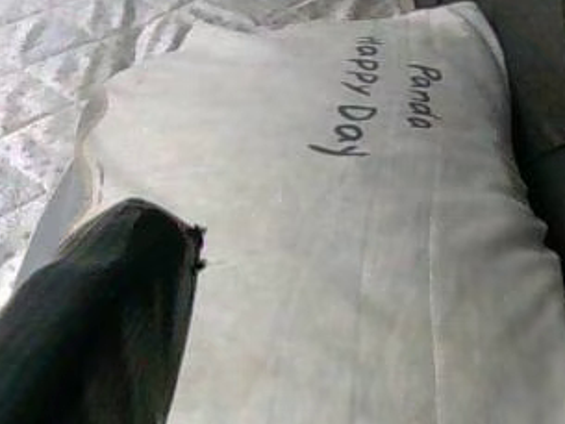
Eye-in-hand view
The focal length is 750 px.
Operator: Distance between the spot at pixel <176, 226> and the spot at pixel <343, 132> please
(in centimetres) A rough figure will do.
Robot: About 33 centimeters
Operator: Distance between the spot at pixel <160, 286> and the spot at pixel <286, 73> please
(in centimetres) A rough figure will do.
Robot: About 41 centimeters
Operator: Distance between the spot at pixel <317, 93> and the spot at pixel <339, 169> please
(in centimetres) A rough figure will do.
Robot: About 8 centimeters
